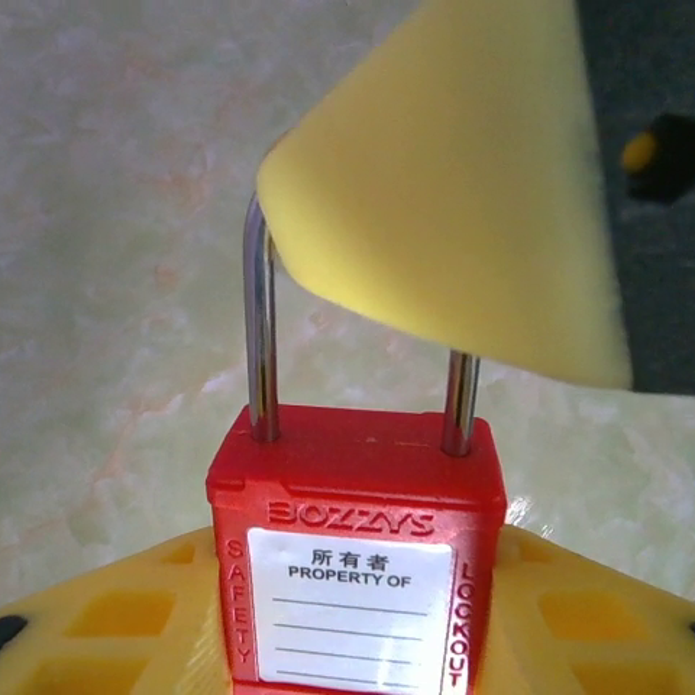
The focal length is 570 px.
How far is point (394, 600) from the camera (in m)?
0.08
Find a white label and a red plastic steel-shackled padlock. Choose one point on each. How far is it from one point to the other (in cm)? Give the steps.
White label: pixel (351, 611), depth ≈ 7.7 cm
Red plastic steel-shackled padlock: pixel (356, 527), depth ≈ 7.3 cm
Difference in the image plane ≈ 1.3 cm
Depth difference = 7.7 - 7.3 = 0.4 cm
Distance = √(difference in the image plane² + depth difference²) = √(1.3² + 0.4²) = 1.4 cm
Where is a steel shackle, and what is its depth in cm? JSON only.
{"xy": [257, 239], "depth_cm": 7.4}
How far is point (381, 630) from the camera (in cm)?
7.8
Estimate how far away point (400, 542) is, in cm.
7.3
